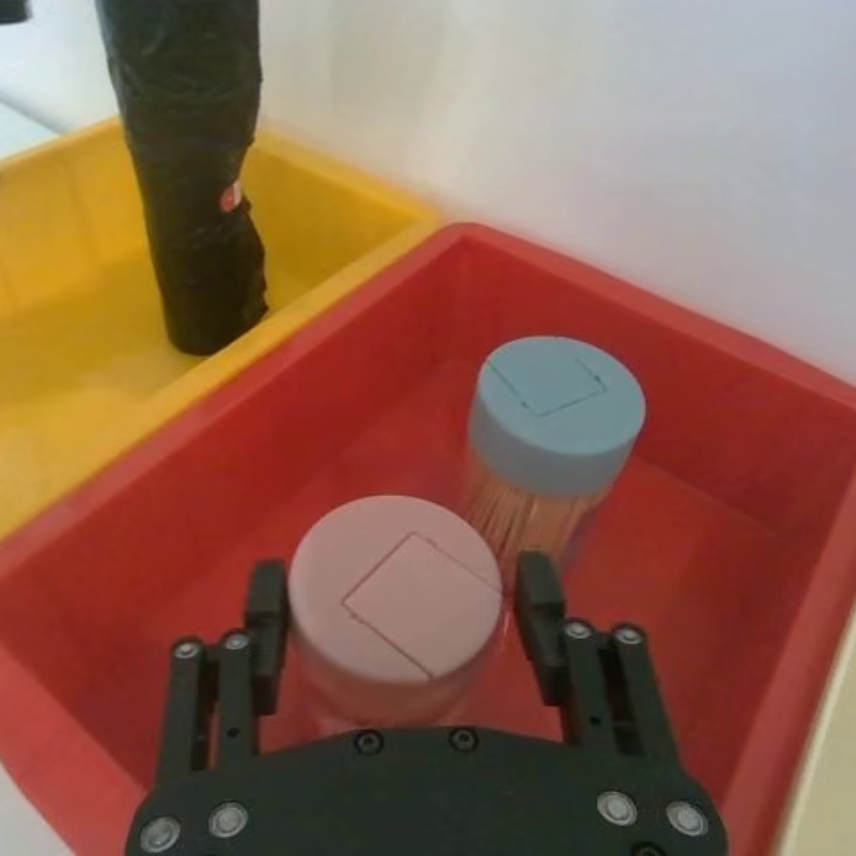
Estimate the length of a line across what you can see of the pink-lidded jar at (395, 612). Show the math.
Physical span ≈ 4.9 cm
Edge pixels: (293, 622), (501, 603)
Span in pixels = √((501 − 293)² + (622 − 603)²) = 209 px
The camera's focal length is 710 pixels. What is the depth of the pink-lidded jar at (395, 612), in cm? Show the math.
Depth = focal length × physical span ÷ span in pixels = 710 × 4.9 ÷ 209 = 16.6 cm
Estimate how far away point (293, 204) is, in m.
0.337
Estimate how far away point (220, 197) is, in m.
0.278
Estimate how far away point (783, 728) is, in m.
0.154
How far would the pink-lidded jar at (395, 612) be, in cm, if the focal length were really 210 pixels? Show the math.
Depth = focal length × physical span ÷ span in pixels = 210 × 4.9 ÷ 209 = 4.9 cm
